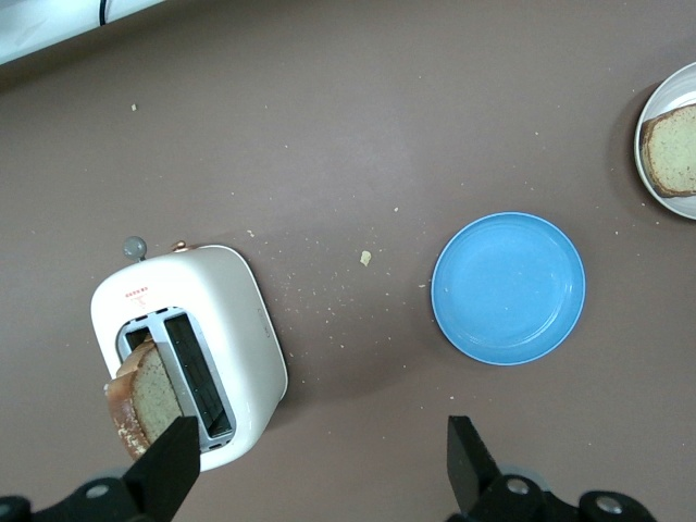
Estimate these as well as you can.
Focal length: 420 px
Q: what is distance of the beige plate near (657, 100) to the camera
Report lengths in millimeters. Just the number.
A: 523
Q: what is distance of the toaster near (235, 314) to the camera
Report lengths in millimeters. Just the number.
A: 441
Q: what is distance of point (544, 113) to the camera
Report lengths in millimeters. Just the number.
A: 540
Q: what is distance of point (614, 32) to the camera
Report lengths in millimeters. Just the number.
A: 529
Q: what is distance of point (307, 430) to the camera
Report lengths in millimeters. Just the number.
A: 584
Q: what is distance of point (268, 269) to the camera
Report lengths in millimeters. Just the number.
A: 564
